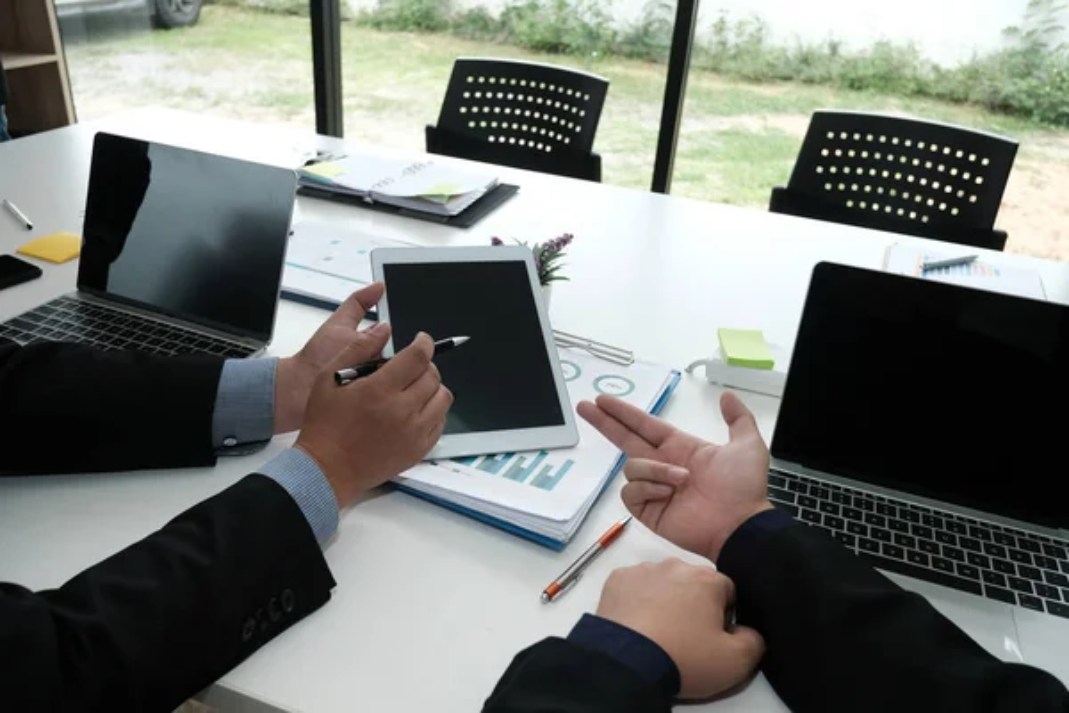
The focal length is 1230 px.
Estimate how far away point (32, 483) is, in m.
0.988
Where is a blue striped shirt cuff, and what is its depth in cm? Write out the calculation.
Pixel: (244, 407)
Opposite edges: (234, 455), (253, 359)
Span in the image = √((253 − 234)² + (455 − 359)²) = 98 px
Real span ≈ 8.3 cm
Distance from the camera = focal length × real span / span in the image = 1230 × 8.3 / 98 = 104.2 cm
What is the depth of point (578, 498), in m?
0.978
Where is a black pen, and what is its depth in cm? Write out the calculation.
Pixel: (382, 362)
Opposite edges: (335, 378), (469, 337)
Span in the image = √((469 − 335)² + (378 − 337)²) = 140 px
Real span ≈ 11.1 cm
Distance from the camera = focal length × real span / span in the image = 1230 × 11.1 / 140 = 97.5 cm
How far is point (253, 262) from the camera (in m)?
1.159
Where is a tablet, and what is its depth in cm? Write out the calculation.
Pixel: (492, 350)
Opposite edges: (423, 248), (544, 448)
Span in the image = √((544 − 423)² + (448 − 248)²) = 234 px
Real span ≈ 20.6 cm
Distance from the camera = focal length × real span / span in the image = 1230 × 20.6 / 234 = 108.3 cm
